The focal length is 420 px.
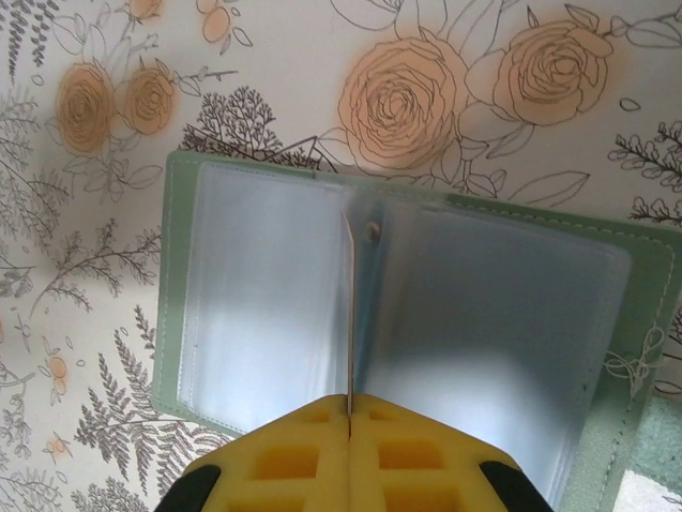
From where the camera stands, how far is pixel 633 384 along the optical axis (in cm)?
10.5

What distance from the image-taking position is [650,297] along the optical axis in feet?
0.33

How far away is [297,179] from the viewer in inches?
5.59

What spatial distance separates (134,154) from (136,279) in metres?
0.05

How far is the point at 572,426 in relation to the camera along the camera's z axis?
0.370ft

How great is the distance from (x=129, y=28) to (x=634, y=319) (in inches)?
8.07

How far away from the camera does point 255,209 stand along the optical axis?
150mm

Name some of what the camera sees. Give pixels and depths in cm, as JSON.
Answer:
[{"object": "thin leaf", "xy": [350, 322], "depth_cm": 13.8}, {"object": "card holder", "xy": [266, 320], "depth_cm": 15.3}]

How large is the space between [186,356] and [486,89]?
5.83 inches

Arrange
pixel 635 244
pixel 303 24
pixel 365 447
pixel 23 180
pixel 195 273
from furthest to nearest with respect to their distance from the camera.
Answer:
pixel 23 180, pixel 195 273, pixel 303 24, pixel 635 244, pixel 365 447

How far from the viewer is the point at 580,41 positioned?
104 millimetres

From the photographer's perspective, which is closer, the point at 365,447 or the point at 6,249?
the point at 365,447

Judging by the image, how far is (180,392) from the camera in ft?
0.58

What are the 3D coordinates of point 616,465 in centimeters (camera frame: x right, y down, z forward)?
(7.3, 5.6, 10.9)

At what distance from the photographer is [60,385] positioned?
0.21 m

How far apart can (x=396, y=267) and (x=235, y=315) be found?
0.07 metres

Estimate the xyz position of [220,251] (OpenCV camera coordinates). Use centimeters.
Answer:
(-4.6, -0.2, 15.9)

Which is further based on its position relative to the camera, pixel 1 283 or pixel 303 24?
pixel 1 283
